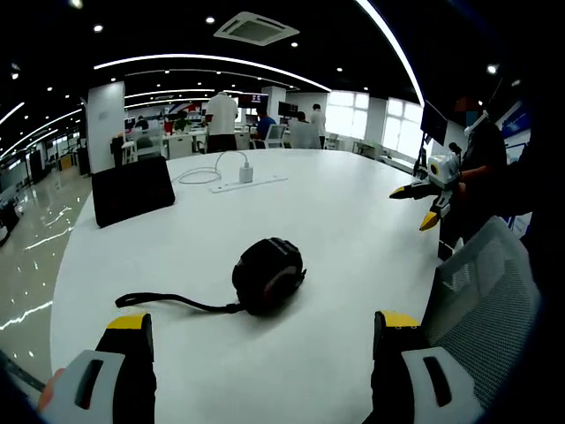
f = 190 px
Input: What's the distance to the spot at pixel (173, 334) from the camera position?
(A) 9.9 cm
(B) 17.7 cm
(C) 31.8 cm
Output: (B) 17.7 cm
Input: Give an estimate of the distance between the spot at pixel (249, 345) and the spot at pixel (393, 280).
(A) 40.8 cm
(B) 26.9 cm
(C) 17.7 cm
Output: (B) 26.9 cm
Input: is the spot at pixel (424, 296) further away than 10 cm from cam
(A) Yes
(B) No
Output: (A) Yes
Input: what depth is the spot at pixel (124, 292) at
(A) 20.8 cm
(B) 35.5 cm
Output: (A) 20.8 cm
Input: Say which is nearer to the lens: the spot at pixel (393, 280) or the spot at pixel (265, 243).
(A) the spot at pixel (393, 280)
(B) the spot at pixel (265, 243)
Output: (B) the spot at pixel (265, 243)
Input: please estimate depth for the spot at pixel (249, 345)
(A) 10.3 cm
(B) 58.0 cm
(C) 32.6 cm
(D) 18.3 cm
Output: (D) 18.3 cm
